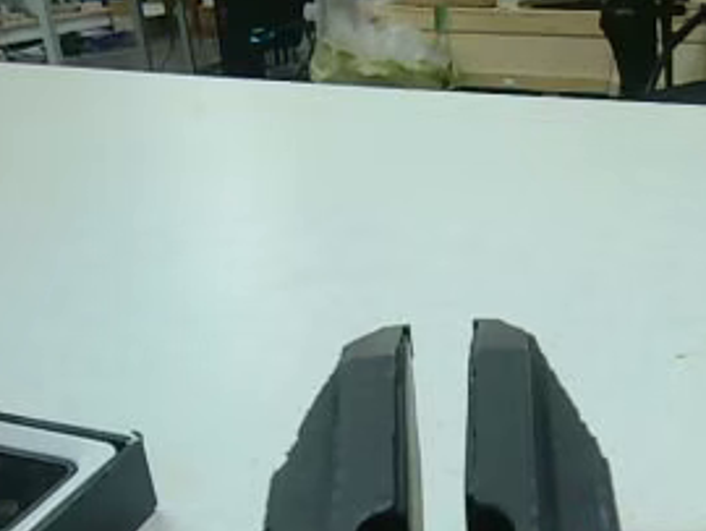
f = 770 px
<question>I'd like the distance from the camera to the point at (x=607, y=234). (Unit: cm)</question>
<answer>about 36.3 cm</answer>
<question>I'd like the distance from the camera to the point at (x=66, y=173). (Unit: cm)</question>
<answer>about 48.9 cm</answer>
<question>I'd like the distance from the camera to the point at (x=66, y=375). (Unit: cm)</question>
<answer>about 26.9 cm</answer>
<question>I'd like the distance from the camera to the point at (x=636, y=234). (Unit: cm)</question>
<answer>about 36.1 cm</answer>
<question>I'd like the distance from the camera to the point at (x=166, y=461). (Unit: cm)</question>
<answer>about 22.0 cm</answer>
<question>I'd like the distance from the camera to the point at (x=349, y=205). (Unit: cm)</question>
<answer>about 41.7 cm</answer>
